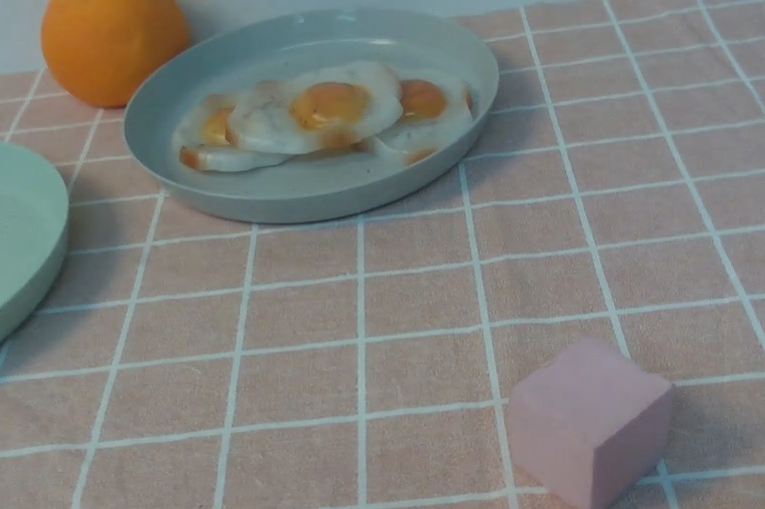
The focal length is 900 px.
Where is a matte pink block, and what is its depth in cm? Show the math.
Location: (589, 407)
Edge pixels: (519, 383), (656, 464)
Span in the image = sqrt((656 - 519)^2 + (464 - 383)^2) = 159 px
Actual span ≈ 5.1 cm
Distance from the camera = focal length * actual span / span in the image = 900 * 5.1 / 159 = 28.9 cm
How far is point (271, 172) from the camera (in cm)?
44.3
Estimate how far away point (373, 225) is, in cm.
40.6
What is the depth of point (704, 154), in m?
0.416
